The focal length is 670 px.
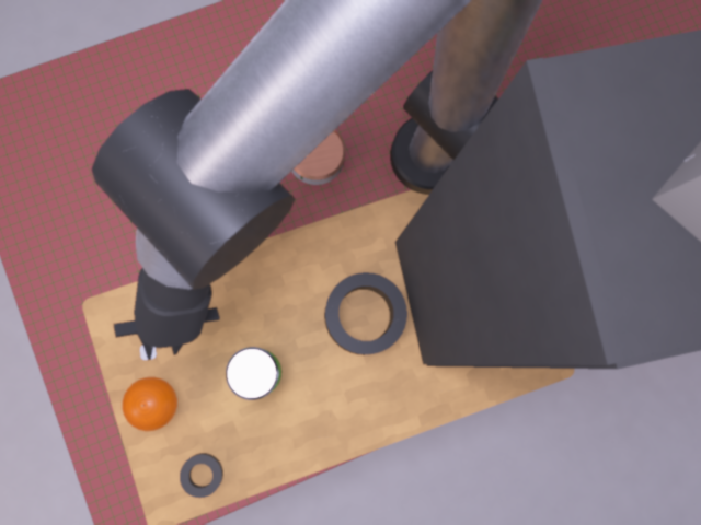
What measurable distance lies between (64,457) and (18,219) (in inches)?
35.49

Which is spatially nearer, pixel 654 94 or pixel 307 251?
pixel 654 94

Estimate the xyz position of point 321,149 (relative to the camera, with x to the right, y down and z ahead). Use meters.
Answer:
(-0.042, -0.164, 0.975)

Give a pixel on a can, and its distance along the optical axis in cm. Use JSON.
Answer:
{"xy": [253, 373], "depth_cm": 83.4}

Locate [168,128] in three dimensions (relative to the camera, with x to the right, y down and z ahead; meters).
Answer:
(-0.110, -0.081, 0.405)

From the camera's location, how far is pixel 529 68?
403 mm

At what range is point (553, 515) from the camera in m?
1.706

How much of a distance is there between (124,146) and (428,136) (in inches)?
20.65

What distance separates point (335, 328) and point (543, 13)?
1.970ft

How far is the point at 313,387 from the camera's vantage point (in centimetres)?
95.7

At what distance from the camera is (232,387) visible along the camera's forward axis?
0.830m

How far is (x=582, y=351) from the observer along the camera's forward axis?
41.0cm

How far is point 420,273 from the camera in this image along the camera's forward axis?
85.7cm

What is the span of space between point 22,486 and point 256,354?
113.2 centimetres

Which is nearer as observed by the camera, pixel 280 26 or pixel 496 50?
pixel 280 26

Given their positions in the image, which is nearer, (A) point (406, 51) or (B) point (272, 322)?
(A) point (406, 51)

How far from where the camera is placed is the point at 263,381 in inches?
32.83

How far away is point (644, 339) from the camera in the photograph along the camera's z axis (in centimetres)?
38.3
